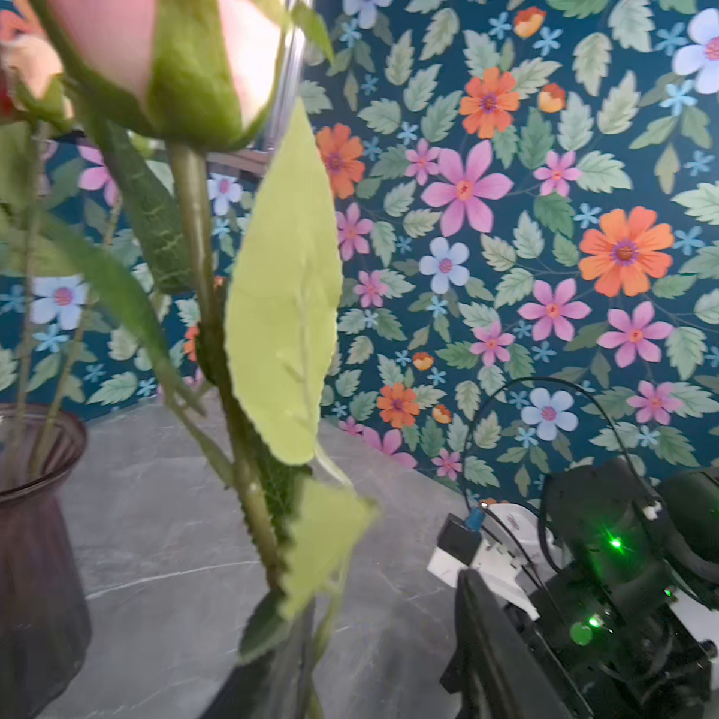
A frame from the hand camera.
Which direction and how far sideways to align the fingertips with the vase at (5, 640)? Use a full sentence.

Measured left/right from the fingertips, the vase at (5, 640) sits 264 millimeters left.

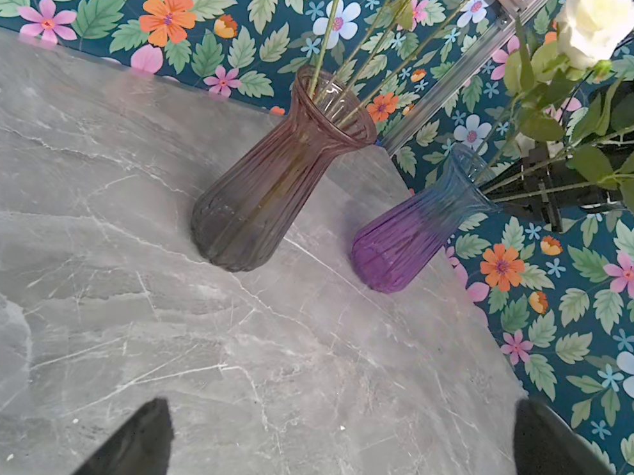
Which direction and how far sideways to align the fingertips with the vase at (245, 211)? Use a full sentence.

Measured left/right from the fingertips, the vase at (245, 211) sits 109 millimeters left.

